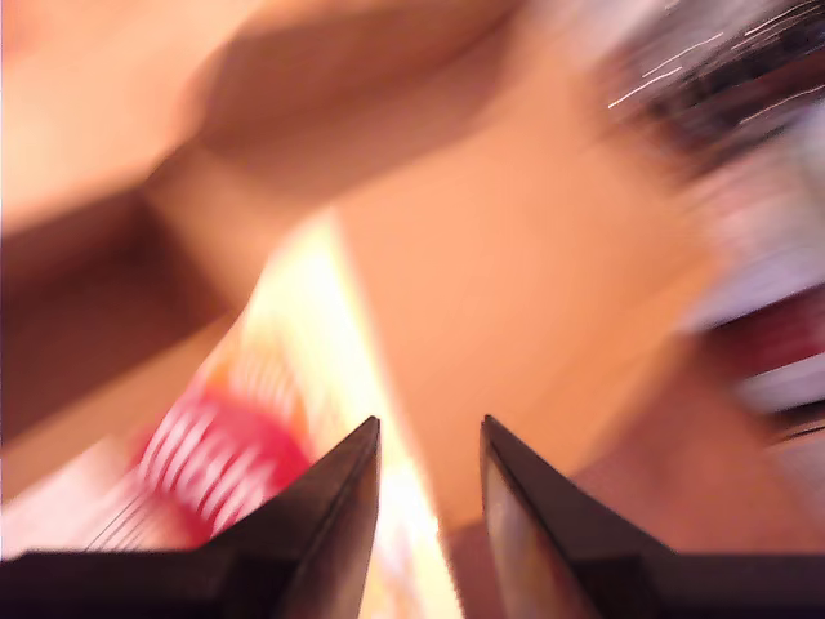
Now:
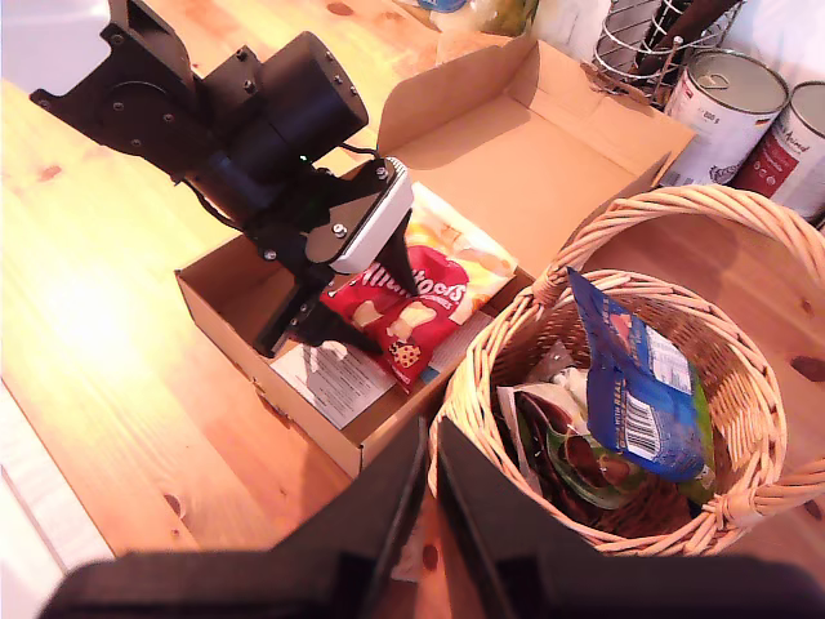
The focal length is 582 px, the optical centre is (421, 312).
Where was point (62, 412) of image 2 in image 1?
out of view
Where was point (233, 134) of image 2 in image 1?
moved
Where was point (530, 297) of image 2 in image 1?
out of view
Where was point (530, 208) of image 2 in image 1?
[448, 348]
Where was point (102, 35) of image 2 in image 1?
out of view
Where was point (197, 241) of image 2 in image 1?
out of view
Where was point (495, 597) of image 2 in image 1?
on the gripper
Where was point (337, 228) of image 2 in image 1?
out of view
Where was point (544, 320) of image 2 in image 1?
out of view
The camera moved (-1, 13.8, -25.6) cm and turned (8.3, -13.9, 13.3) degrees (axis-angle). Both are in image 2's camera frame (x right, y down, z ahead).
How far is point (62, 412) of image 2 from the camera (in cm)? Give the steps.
In image 1: out of view, so can't triangulate
Depth by eye: about 42.8 cm
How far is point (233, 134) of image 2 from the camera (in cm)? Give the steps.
In image 1: it moved, so can't triangulate
Depth by eye: about 30.5 cm
